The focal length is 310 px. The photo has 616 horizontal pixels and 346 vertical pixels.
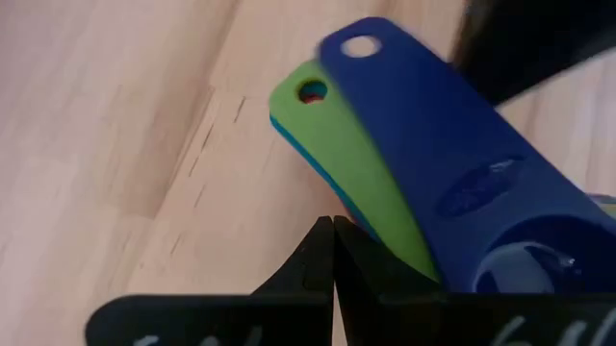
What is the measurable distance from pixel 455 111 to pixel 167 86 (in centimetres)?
13.7

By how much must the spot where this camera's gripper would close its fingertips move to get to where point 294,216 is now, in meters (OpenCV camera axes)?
(-0.015, 0.002, 0.043)

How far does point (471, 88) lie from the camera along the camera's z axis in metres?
0.089

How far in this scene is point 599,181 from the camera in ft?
0.510

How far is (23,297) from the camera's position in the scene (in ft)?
0.479

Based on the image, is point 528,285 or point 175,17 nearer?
point 528,285

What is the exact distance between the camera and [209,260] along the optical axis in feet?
0.489

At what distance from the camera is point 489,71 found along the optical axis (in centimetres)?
8.8

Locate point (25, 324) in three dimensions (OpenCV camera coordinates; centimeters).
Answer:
(-12.9, 7.0, 14.4)

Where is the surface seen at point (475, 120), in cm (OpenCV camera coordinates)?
(4.8, -1.5, 8.7)

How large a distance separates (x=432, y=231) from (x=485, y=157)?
0.025 meters

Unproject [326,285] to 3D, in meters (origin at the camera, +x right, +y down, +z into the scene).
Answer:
(0.005, 0.022, 0.061)

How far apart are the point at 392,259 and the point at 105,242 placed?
0.140 metres

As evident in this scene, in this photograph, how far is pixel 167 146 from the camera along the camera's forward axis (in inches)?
6.17

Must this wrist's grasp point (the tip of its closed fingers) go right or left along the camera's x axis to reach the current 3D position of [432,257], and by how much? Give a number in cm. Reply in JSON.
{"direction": "right", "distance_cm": 2.3}

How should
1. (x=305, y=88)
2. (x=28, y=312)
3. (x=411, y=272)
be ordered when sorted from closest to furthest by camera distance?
(x=411, y=272) < (x=305, y=88) < (x=28, y=312)

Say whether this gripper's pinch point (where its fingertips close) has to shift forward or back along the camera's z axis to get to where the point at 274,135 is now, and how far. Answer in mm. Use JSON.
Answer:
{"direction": "forward", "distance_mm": 49}

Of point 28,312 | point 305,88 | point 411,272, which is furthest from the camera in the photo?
point 28,312

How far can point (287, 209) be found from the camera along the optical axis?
15.3 cm

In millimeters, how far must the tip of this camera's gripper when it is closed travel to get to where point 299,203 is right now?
46

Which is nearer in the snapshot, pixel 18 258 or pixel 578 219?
pixel 578 219

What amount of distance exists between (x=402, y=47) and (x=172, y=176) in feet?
0.390

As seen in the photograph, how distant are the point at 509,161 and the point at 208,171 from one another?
0.125 meters

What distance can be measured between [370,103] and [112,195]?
133 millimetres

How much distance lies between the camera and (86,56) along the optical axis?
163 mm

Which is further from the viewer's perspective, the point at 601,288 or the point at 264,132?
the point at 264,132

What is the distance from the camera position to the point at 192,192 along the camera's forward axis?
15.4cm
